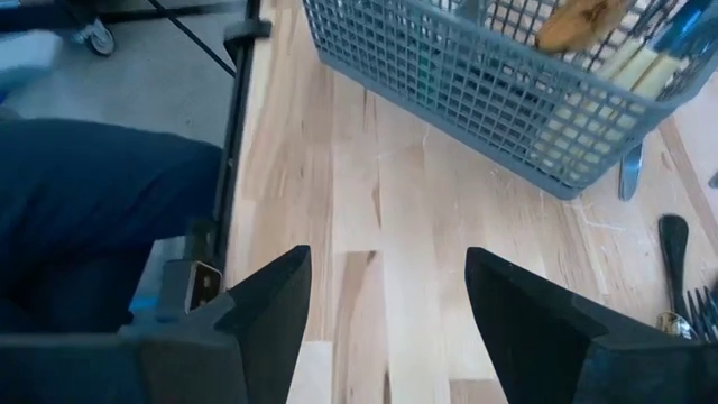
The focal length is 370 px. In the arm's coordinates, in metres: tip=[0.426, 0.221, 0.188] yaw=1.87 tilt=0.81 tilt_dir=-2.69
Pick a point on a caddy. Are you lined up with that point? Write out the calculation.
Caddy: at (494, 84)
Spot straight below the gripper: (410, 330)
Offset right in the picture ≈ 0.073 m
Offset up in the picture ≈ 0.161 m
Picture right, in the arm's axes = (cos(yaw), sin(yaw)) = (cos(1.87), sin(1.87)) = (-0.295, 0.956)
Picture up, in the arm's axes = (-sin(yaw), cos(yaw)) = (-0.956, -0.295)
Move = offset right * picture right + offset up * picture up = 0.073 * (-0.295, 0.956) + 0.161 * (-0.956, -0.295) = (-0.175, 0.022) m
New position = tip + move = (0.426, 0.221) + (-0.175, 0.022) = (0.251, 0.243) m
Length of the move = sqrt((-0.175)^2 + 0.022^2) = 0.176 m
Lined up (within 0.02 m)? 0.176 >= 0.02, so no
